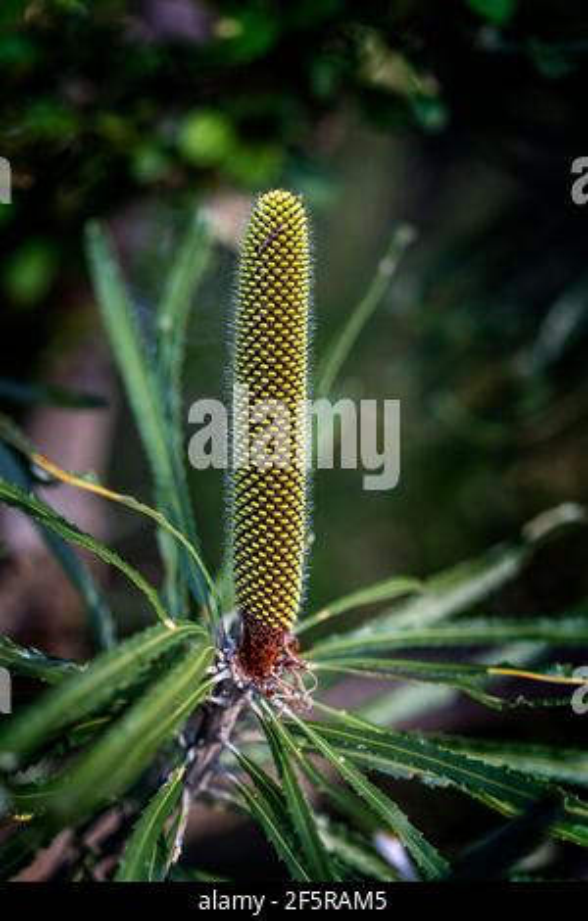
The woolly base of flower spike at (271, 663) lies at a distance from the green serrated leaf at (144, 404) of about 121 millimetres.
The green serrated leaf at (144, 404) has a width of 10 millimetres.
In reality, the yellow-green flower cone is 20 millimetres wide.
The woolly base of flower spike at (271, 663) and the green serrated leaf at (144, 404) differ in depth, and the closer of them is the woolly base of flower spike.
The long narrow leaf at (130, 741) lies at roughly 360 millimetres from the camera.
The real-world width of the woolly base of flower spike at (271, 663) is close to 21 millimetres.
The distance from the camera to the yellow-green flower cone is 435 millimetres.
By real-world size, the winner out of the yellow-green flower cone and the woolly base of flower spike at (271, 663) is the yellow-green flower cone.
